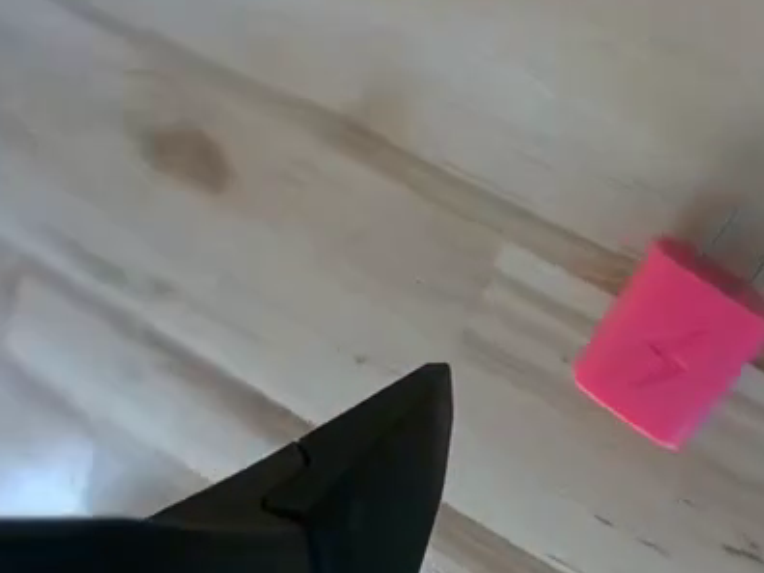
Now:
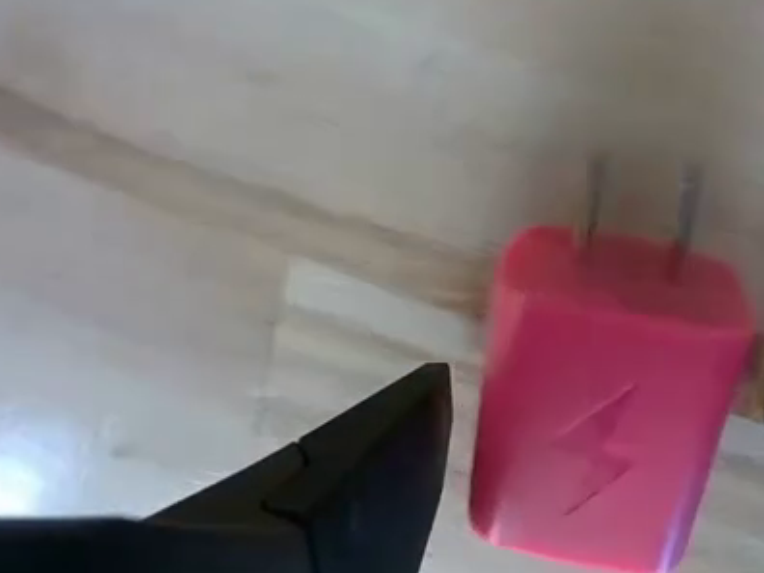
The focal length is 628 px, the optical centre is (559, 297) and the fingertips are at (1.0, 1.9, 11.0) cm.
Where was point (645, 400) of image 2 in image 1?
[707, 340]
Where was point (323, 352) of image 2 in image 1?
[513, 305]
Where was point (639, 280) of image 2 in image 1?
[721, 284]
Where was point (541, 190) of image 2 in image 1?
[677, 224]
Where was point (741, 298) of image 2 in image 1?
out of view
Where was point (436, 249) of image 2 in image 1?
[602, 250]
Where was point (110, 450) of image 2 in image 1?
[351, 357]
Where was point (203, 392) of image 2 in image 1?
[426, 323]
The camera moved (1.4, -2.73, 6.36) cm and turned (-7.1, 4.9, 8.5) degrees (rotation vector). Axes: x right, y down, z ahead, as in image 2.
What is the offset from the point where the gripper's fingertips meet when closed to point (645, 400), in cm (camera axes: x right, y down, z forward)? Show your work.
Same point in image 1: (707, 340)
Lens distortion: small
With the camera's turn undone = (707, 340) rotated by (7.1, -4.9, -8.5) degrees = (650, 244)
Disparity in y = 244 - 400 = -156 px
Pixels from centre = 244 - 297 = -53 px
Depth = (focal length * move down - pixels from centre * move ahead) / disparity = (628 * (-2.73) - (-53) * 6.36) / (-156) = (-1714.44 - (-337.08)) / (-156) = -1377.36 / (-156) = 8.8 cm
Right of the camera = (x - centre x) * depth / focal length = (645 - 559) * 8.8 / 628 = 1.2 cm
Down from the camera = (y - centre y) * depth / focal length = (400 - 297) * 8.8 / 628 = 1.4 cm
From the fingertips = (right, down, depth) - fingertips = (1.2, 1.4, 8.8) - (1.0, 1.9, 11.0) = (0.2, -0.5, -2.2) cm
Is that point where the fingertips would close? maybe
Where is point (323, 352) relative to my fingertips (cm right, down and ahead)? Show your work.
Same point in image 1: (513, 305)
Lens distortion: small
With the camera's turn undone = (513, 305) rotated by (7.1, -4.9, -8.5) degrees = (454, 238)
Disparity in x = 454 - 323 = 131 px
Pixels from centre = 454 - 559 = -105 px
Depth = (focal length * move right - pixels from centre * move ahead) / disparity = (628 * 1.4 - (-105) * 6.36) / 131 = (879.2 - (-667.8)) / 131 = 1547 / 131 = 11.8 cm
Right of the camera = (x - centre x) * depth / focal length = (323 - 559) * 11.8 / 628 = -4.4 cm
Down from the camera = (y - centre y) * depth / focal length = (352 - 297) * 11.8 / 628 = 1.0 cm
From the fingertips = (right, down, depth) - fingertips = (-4.4, 1.0, 11.8) - (1.0, 1.9, 11.0) = (-5.4, -0.9, 0.8) cm
Is that point where the fingertips would close? no
